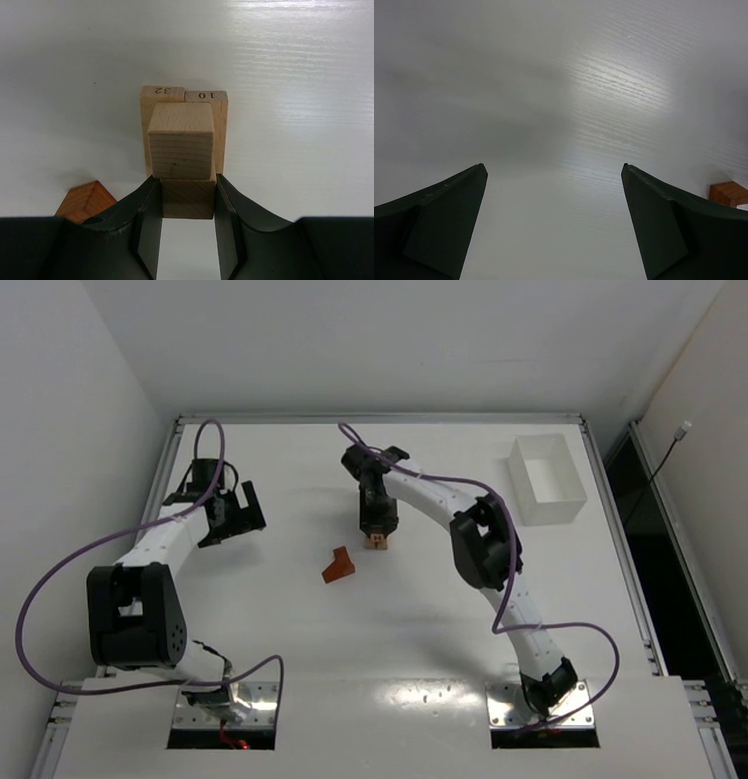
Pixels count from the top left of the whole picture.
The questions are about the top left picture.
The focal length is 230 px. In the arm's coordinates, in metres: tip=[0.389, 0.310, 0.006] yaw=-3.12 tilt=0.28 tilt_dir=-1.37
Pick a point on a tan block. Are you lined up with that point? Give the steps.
Tan block: pixel (187, 201)
Spot straight below the gripper: (187, 175)
Gap right in the image ≈ 0.001 m
Gap up in the image ≈ 0.004 m
Image right, in the arm's axes = (cos(yaw), sin(yaw)) = (cos(-3.12), sin(-3.12)) = (-1.000, -0.022)
Image up, in the arm's axes = (-sin(yaw), cos(yaw)) = (0.022, -1.000)
Move = gap right * image right + gap up * image up = 0.001 * (-1.000, -0.022) + 0.004 * (0.022, -1.000) = (-0.001, -0.004) m
Target = tip + move = (0.389, 0.310) + (-0.001, -0.004) = (0.388, 0.306) m
Distance to move = sqrt((-0.001)^2 + (-0.004)^2) = 0.004 m
Lined up (within 0.02 m)? 0.004 < 0.02, so yes
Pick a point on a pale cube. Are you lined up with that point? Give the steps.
Pale cube: pixel (180, 140)
Spot straight below the gripper: (187, 175)
Gap right in the image ≈ -0.002 m
Gap up in the image ≈ 0.042 m
Image right, in the arm's axes = (cos(yaw), sin(yaw)) = (cos(-3.12), sin(-3.12)) = (-1.000, -0.022)
Image up, in the arm's axes = (-sin(yaw), cos(yaw)) = (0.022, -1.000)
Move = gap right * image right + gap up * image up = -0.002 * (-1.000, -0.022) + 0.042 * (0.022, -1.000) = (0.003, -0.042) m
Target = tip + move = (0.389, 0.310) + (0.003, -0.042) = (0.392, 0.268) m
Distance to move = sqrt(0.003^2 + (-0.042)^2) = 0.042 m
Lined up (within 0.02 m)? 0.042 >= 0.02, so no
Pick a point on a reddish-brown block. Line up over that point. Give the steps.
Reddish-brown block: pixel (85, 201)
Spot straight below the gripper: (187, 175)
Gap right in the image ≈ -0.076 m
Gap up in the image ≈ -0.029 m
Image right, in the arm's axes = (cos(yaw), sin(yaw)) = (cos(-3.12), sin(-3.12)) = (-1.000, -0.022)
Image up, in the arm's axes = (-sin(yaw), cos(yaw)) = (0.022, -1.000)
Move = gap right * image right + gap up * image up = -0.076 * (-1.000, -0.022) + (-0.029) * (0.022, -1.000) = (0.075, 0.031) m
Target = tip + move = (0.389, 0.310) + (0.075, 0.031) = (0.464, 0.341) m
Distance to move = sqrt(0.075^2 + 0.031^2) = 0.081 m
Already lined up (within 0.02 m)? 0.081 >= 0.02, so no
